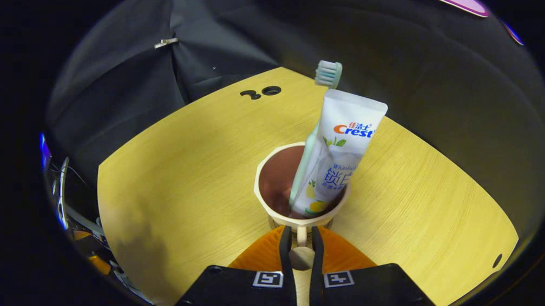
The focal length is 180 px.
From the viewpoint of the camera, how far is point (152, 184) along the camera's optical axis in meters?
0.312

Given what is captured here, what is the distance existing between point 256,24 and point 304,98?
0.345m

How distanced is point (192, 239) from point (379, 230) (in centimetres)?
29.1

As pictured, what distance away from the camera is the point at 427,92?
204 millimetres

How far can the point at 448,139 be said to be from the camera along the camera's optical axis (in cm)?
22.0

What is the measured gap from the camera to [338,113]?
0.307 feet

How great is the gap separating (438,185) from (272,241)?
332mm

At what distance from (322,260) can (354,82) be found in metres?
0.421

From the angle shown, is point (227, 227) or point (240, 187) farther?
point (240, 187)

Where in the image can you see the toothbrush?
(328, 73)

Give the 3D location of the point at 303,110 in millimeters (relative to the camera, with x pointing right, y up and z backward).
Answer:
(73, 118, -403)

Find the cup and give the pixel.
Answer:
(265, 203)

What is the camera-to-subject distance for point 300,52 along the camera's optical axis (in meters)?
0.418

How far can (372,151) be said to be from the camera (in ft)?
0.965

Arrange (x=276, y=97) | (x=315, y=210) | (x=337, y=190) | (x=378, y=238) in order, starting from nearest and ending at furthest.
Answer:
1. (x=337, y=190)
2. (x=315, y=210)
3. (x=378, y=238)
4. (x=276, y=97)

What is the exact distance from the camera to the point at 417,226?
0.594 feet

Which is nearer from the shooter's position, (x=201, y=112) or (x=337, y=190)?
(x=337, y=190)

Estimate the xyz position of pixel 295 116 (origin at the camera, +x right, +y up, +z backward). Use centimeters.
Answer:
(5.1, 9.6, -39.0)

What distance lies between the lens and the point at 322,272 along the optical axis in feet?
0.228
